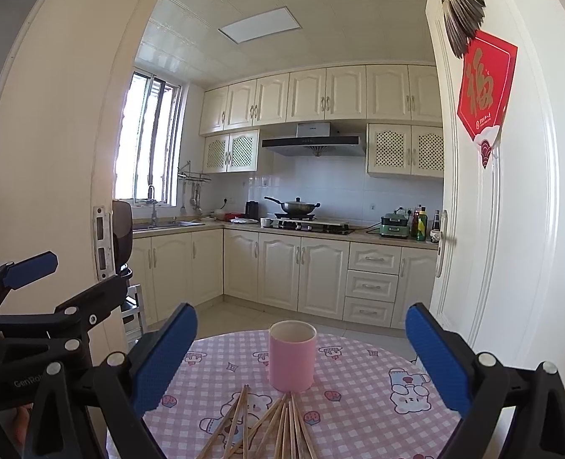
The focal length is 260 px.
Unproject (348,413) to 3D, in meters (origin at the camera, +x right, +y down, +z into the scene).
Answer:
(0.098, 0.287, 0.321)

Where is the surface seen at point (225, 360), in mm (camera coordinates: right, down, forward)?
(-119, 262, 470)

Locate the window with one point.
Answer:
(150,138)

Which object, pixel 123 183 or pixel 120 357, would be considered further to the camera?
pixel 123 183

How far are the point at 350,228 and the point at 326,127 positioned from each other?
3.116 ft

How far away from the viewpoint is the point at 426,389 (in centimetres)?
34.9

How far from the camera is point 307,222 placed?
2.219 m

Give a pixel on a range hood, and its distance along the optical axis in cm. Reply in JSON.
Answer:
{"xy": [314, 142], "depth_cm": 210.1}

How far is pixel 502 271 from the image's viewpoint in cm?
39.2

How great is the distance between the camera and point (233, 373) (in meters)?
0.427

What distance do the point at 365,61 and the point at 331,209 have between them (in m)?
1.460

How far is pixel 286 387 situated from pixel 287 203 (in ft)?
6.742

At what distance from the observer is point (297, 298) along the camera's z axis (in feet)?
7.098

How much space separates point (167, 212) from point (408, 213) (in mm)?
2317

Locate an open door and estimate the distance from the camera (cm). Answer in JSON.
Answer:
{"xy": [512, 209], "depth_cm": 36.9}

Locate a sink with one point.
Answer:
(175,223)

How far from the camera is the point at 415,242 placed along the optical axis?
1.758 m

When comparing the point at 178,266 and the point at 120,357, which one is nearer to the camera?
the point at 120,357

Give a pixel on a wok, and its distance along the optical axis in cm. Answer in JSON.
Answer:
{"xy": [297, 207], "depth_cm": 233.5}

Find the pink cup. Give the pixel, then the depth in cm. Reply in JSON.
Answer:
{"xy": [292, 357], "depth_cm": 37.1}

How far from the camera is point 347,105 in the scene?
1985mm

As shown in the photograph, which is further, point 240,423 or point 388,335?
point 388,335

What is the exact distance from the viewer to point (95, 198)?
389mm
